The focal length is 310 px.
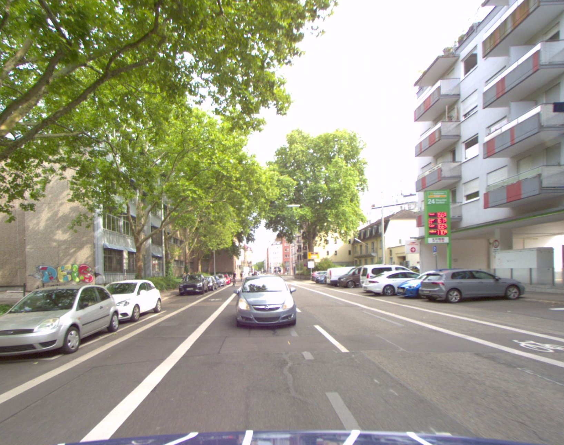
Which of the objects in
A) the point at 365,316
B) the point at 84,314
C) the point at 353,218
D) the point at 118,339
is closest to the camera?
the point at 84,314

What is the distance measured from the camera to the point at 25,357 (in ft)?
16.7

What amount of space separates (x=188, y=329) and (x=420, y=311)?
29.4 feet

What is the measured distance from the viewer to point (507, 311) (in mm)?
11949

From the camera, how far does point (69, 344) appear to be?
597cm

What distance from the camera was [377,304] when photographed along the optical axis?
49.3 ft

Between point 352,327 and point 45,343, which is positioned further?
point 352,327

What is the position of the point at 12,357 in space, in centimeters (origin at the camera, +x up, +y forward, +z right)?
(-247, 501, -499)

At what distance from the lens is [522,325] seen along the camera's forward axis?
930 cm

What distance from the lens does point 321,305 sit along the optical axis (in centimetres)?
1461

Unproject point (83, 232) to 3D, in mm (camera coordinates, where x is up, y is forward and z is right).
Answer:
(-810, 24851, -16625)

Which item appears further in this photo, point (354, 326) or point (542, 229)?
point (542, 229)

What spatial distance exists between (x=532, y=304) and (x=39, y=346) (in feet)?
55.7

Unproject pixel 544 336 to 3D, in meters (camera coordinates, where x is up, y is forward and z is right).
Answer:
(-2.76, 7.80, 6.17)

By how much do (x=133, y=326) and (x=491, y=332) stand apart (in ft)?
34.7

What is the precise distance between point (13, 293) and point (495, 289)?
32.3 m

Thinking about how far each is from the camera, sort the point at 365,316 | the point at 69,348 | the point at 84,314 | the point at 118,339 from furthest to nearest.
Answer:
the point at 365,316 > the point at 118,339 > the point at 84,314 > the point at 69,348

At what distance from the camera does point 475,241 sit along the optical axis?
29.0m

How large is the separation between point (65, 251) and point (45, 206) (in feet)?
13.6

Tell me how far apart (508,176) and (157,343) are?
20932 mm

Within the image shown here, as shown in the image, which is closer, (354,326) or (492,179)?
(354,326)

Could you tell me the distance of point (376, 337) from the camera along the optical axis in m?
7.49

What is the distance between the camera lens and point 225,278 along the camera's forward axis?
38.7 meters
